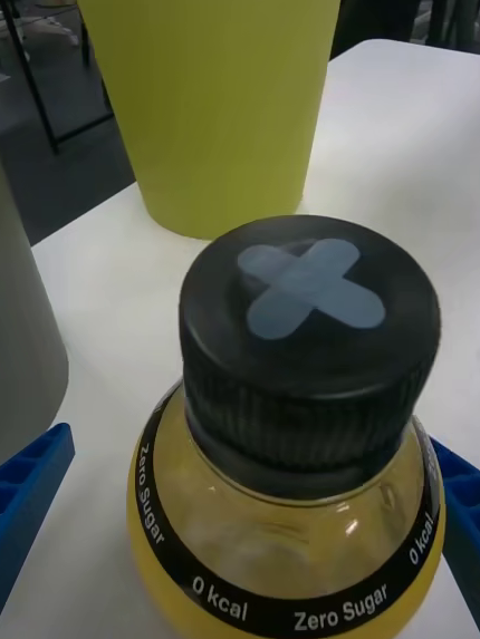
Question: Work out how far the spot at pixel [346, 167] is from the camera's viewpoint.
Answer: 463 mm, roughly.

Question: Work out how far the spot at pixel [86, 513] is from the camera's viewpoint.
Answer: 233 mm, roughly.

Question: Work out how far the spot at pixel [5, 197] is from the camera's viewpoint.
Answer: 198 mm, roughly.

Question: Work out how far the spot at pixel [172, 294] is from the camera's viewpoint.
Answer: 341 mm, roughly.

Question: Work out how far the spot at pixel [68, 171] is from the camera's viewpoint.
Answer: 1918 mm, roughly.

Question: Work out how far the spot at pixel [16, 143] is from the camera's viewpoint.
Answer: 2123 mm, roughly.

